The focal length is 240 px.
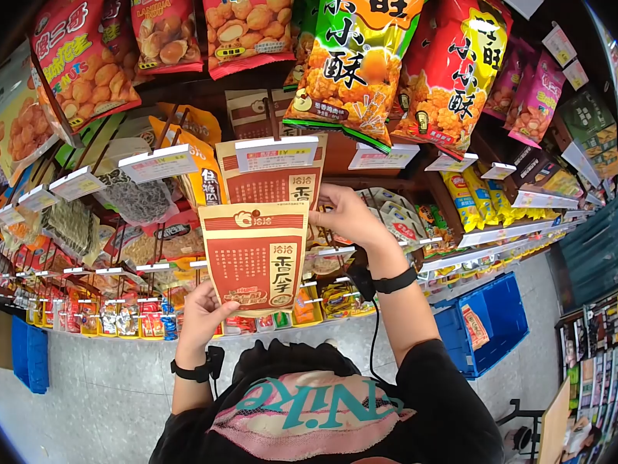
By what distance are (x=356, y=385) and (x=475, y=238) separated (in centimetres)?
50.1

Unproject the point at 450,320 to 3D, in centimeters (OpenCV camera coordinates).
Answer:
(65.8, 40.7, 90.2)

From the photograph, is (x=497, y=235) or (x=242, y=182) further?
(x=497, y=235)

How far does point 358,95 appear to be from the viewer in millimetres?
155

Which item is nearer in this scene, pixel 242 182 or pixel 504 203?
pixel 242 182

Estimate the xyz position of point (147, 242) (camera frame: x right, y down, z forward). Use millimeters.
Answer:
(-461, 27, 560)

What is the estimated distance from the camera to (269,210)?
270mm

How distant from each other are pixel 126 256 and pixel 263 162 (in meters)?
0.574

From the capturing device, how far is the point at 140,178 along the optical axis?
0.678 feet

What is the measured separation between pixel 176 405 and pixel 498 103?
30.59 inches

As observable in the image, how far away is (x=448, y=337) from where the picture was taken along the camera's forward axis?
88.8 centimetres

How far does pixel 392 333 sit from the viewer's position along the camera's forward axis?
366 millimetres

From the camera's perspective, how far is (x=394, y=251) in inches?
13.42

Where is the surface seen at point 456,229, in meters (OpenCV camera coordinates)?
(0.385, -0.009, 0.530)

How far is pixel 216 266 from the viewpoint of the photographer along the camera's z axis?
0.954 feet

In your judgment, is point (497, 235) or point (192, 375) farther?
point (497, 235)

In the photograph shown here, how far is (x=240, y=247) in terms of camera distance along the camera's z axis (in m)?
0.287

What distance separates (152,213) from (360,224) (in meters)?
0.383

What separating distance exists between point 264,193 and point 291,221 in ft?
0.188

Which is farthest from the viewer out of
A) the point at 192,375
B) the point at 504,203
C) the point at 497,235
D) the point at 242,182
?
the point at 497,235

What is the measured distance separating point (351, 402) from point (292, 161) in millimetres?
307

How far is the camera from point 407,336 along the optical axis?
1.131ft

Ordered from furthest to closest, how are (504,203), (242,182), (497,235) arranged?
(497,235)
(504,203)
(242,182)
